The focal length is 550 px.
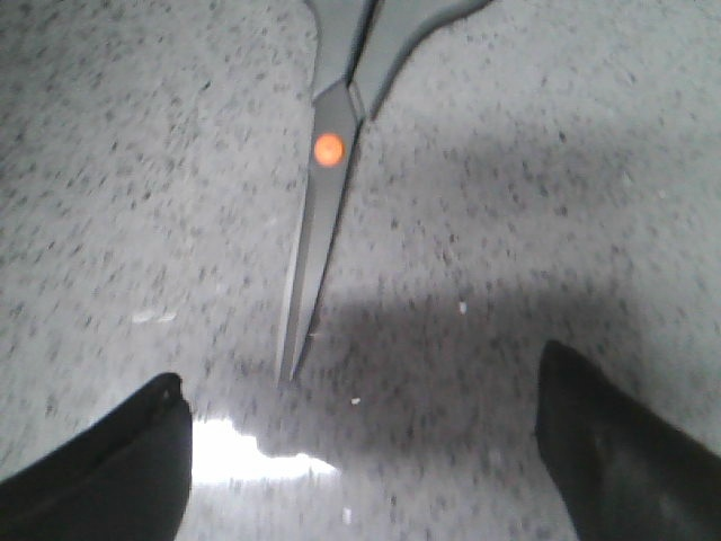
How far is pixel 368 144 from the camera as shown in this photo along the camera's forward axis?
202 mm

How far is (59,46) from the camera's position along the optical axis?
0.208m

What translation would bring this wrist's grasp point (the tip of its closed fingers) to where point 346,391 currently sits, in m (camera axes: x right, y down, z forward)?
(-0.007, 0.014, 0.075)

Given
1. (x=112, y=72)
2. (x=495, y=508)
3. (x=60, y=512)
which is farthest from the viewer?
(x=112, y=72)

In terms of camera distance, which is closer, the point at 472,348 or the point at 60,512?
the point at 60,512

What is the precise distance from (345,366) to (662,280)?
11.5 cm

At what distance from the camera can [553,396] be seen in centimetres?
10.8

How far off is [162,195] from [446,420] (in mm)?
128

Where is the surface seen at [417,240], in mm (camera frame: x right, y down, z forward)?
(22, -6, 198)

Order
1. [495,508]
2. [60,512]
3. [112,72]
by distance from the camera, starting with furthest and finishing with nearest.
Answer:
[112,72]
[495,508]
[60,512]

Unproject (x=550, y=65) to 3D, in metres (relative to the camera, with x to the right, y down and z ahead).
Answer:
(0.071, -0.070, 0.205)

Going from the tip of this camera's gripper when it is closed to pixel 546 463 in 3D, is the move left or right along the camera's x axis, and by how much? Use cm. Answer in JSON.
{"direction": "right", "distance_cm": 3.6}

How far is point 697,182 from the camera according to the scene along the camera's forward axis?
7.83 inches

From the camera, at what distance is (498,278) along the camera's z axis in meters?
0.196

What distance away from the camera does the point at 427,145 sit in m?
0.202

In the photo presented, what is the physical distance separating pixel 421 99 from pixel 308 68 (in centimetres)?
4.4

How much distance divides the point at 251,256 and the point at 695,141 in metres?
0.164

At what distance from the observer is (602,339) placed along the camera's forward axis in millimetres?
192

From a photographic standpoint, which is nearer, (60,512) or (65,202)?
(60,512)

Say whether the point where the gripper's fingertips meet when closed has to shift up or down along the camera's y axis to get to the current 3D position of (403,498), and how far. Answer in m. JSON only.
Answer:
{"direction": "down", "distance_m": 0.049}

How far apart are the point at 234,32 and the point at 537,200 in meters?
0.127

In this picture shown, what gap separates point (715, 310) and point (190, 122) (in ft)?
0.646

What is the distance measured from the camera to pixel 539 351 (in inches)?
7.57

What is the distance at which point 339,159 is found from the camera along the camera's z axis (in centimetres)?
19.5

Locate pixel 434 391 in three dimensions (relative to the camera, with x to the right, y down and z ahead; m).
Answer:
(0.027, 0.046, 0.191)

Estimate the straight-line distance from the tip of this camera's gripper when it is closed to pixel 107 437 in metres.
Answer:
0.051
